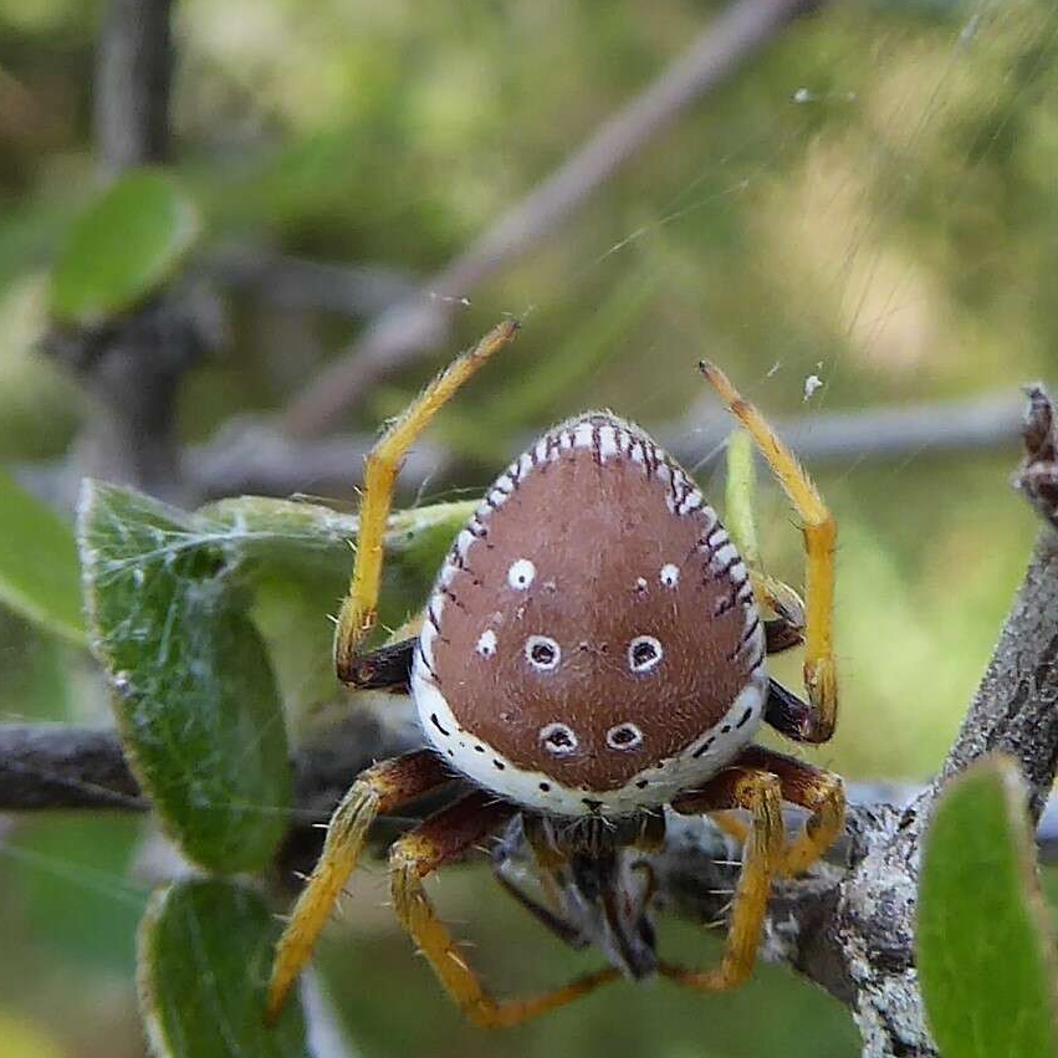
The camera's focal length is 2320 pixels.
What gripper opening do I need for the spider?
About 1.4 cm.
